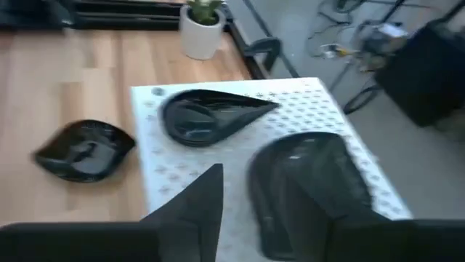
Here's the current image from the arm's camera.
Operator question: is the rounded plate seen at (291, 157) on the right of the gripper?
yes

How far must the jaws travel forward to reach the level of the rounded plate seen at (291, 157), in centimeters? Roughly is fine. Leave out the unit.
6

